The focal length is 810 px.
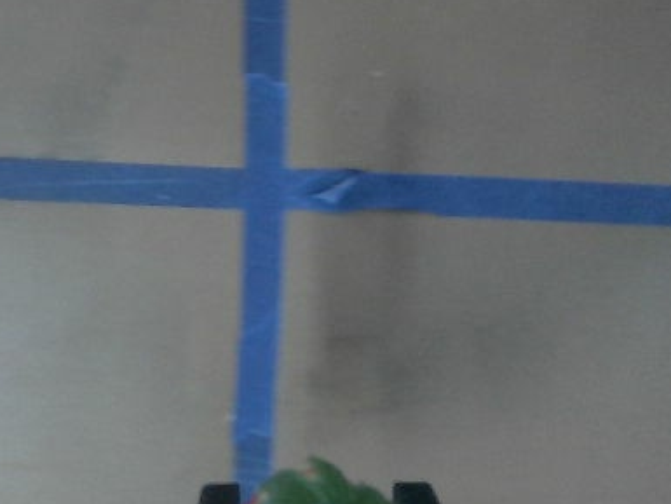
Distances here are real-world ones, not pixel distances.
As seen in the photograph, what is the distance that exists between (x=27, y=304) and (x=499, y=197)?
0.123m

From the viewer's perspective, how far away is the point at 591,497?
0.738ft

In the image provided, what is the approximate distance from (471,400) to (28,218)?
12.3cm

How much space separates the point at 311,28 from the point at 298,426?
0.101 m

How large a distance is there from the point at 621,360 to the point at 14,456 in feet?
0.527

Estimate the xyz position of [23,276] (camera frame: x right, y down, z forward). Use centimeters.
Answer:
(-7.9, 0.6, 19.8)

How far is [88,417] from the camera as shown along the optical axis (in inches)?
8.10

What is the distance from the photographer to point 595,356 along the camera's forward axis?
0.219 m

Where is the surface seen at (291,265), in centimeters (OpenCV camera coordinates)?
(-1.1, 0.4, 20.6)

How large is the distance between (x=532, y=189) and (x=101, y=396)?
0.122 metres

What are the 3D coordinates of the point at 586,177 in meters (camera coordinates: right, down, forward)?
(0.063, -0.019, 0.212)

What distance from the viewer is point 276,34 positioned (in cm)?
19.7

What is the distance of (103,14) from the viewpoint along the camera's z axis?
0.191 meters

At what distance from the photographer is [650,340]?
0.220 metres

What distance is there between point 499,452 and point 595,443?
2.6 centimetres

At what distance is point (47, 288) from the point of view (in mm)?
200

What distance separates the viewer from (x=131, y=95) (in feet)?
0.639

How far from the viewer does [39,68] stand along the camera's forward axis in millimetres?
191
